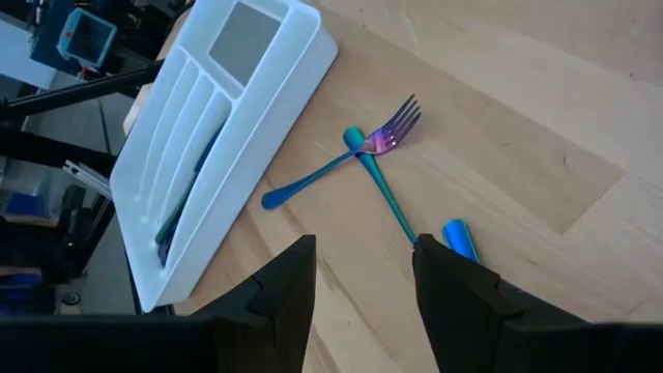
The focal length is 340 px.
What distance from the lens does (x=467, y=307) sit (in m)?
0.07

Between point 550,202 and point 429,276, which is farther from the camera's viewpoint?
point 550,202

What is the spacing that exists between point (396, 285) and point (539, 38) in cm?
20.0

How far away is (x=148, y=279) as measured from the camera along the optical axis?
1.394ft

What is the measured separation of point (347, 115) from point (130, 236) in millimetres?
366

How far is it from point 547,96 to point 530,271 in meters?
0.11

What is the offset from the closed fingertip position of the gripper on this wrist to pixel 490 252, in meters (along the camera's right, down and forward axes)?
(0.092, 0.023, 0.108)

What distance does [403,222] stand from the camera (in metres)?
0.26

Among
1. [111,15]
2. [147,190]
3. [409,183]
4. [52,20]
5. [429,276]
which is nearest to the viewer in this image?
[429,276]

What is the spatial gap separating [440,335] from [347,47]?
1.040 ft

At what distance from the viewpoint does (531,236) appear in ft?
0.67

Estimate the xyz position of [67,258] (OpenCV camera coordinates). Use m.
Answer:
(-0.532, 0.141, 0.667)

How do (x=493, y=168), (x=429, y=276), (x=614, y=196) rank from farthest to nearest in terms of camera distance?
(x=493, y=168) > (x=614, y=196) > (x=429, y=276)

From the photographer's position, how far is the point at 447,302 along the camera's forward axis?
80mm

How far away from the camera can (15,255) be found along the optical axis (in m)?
0.61

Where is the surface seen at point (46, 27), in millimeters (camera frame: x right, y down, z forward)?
(-1691, -947, 1963)

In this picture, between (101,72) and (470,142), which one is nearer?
(470,142)

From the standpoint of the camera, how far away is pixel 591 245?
7.29 inches

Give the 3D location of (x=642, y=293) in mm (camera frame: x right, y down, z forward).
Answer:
(157, 53, 168)

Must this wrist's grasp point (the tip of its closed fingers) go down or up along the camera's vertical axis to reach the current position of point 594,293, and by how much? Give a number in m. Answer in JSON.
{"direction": "down", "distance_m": 0.039}

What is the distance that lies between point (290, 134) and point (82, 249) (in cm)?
58.2

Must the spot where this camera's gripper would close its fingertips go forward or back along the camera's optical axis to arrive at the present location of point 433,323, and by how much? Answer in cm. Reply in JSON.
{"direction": "back", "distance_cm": 2.2}

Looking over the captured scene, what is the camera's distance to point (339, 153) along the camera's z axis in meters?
0.32

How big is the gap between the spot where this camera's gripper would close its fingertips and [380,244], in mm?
165

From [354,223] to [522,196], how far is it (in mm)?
130

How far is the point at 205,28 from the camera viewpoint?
1.684 feet

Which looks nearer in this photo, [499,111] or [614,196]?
[614,196]
